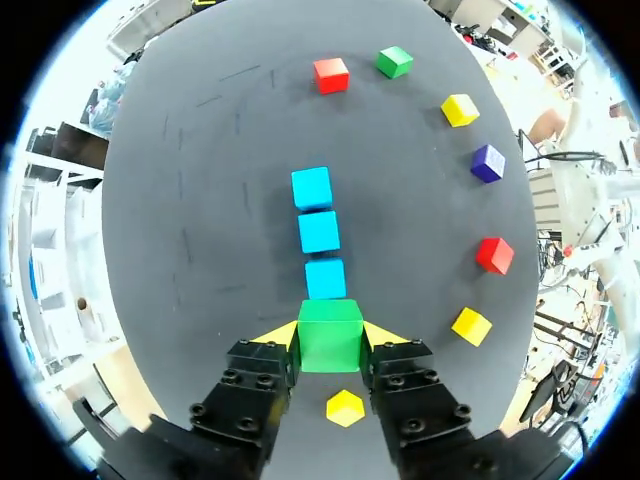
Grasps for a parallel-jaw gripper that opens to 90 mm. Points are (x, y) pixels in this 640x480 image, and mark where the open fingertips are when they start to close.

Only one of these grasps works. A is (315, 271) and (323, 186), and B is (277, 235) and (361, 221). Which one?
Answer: B

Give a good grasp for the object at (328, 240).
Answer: [[291, 236], [348, 228]]

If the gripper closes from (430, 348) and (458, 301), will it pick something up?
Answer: No

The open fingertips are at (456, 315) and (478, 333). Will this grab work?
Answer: Yes

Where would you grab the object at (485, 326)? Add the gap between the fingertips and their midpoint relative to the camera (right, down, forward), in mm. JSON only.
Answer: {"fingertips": [[466, 299], [469, 346]], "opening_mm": 67, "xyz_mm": [161, 92, 192]}

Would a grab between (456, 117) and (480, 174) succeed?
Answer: No

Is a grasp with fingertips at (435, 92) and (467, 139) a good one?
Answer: Yes

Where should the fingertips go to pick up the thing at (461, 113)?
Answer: [[437, 91], [475, 138]]

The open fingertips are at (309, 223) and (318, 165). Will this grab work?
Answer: No

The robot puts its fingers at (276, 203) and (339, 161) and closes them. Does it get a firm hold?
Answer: Yes

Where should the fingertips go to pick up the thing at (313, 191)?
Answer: [[285, 198], [341, 188]]

